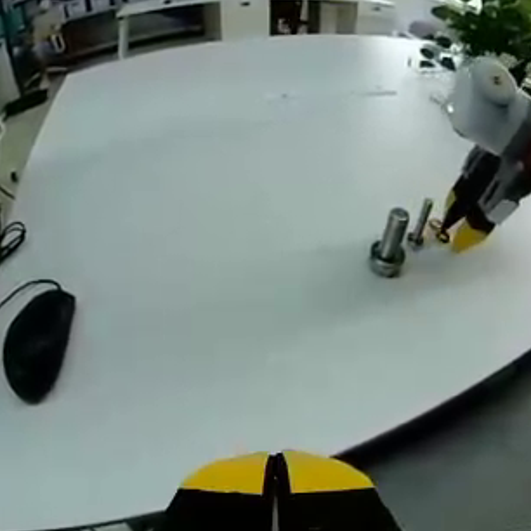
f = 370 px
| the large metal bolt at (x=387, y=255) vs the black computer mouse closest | The black computer mouse |
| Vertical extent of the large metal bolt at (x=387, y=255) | 7 centimeters |
